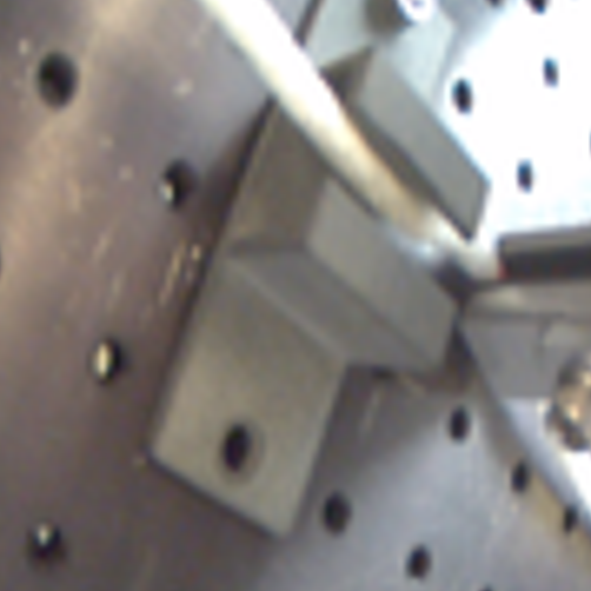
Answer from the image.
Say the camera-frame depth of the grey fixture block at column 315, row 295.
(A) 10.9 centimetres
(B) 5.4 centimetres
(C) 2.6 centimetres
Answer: A
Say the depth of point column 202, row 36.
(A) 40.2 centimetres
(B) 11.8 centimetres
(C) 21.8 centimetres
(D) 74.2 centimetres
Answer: B
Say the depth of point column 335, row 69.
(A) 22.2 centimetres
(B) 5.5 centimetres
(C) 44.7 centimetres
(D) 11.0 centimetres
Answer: D
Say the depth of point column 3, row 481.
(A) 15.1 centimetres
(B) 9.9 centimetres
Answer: B
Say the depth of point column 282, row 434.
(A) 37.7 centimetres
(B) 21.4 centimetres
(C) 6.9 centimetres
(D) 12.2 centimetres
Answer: D
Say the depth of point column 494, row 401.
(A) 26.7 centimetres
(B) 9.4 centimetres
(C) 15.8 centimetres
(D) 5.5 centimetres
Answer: C
